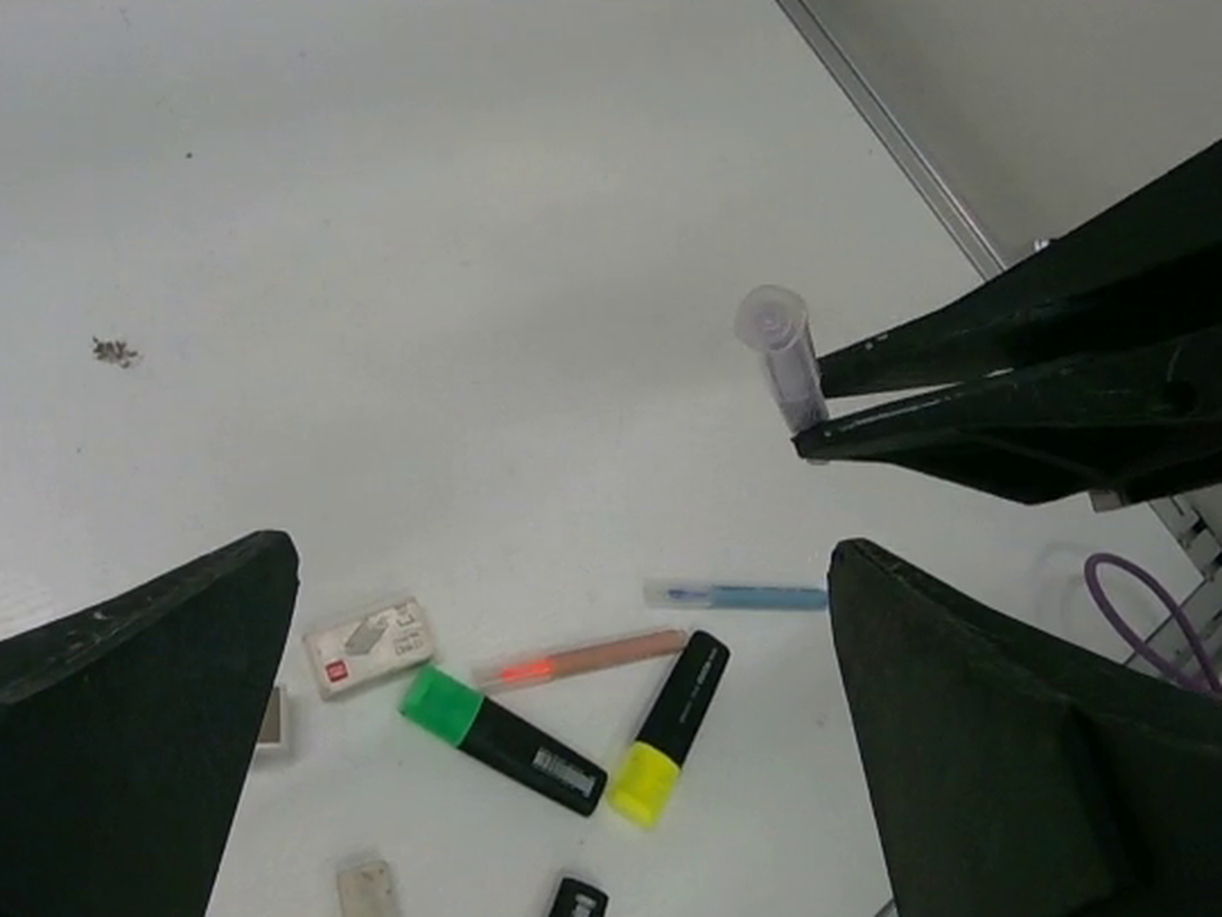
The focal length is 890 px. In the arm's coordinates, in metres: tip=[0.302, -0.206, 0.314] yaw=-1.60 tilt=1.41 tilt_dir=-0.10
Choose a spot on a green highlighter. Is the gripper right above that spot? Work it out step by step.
Green highlighter: pixel (504, 739)
Where the gripper would land: (329, 795)
Error right in the picture ≈ 0.074 m
Error up in the picture ≈ 0.027 m
Picture right, in the arm's axes = (cos(yaw), sin(yaw)) = (cos(-1.60), sin(-1.60)) = (-0.029, -1.000)
Picture up, in the arm's axes = (-sin(yaw), cos(yaw)) = (1.000, -0.029)
Move = error right × picture right + error up × picture up = 0.074 × (-0.029, -1.000) + 0.027 × (1.000, -0.029) = (0.025, -0.075) m
New position = tip + move = (0.302, -0.206) + (0.025, -0.075) = (0.327, -0.281) m
Length of the move = √(0.025² + (-0.075)²) = 0.079 m
Lined up (within 0.02 m)? 0.079 ≥ 0.02, so no
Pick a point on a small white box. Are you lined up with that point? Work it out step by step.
Small white box: pixel (367, 644)
Where the gripper would land: (329, 795)
Error right in the picture ≈ 0.006 m
Error up in the picture ≈ 0.064 m
Picture right, in the arm's axes = (cos(yaw), sin(yaw)) = (cos(-1.60), sin(-1.60)) = (-0.029, -1.000)
Picture up, in the arm's axes = (-sin(yaw), cos(yaw)) = (1.000, -0.029)
Move = error right × picture right + error up × picture up = 0.006 × (-0.029, -1.000) + 0.064 × (1.000, -0.029) = (0.064, -0.008) m
New position = tip + move = (0.302, -0.206) + (0.064, -0.008) = (0.366, -0.214) m
Length of the move = √(0.064² + (-0.008)²) = 0.064 m
Lined up (within 0.02 m)? 0.064 ≥ 0.02, so no
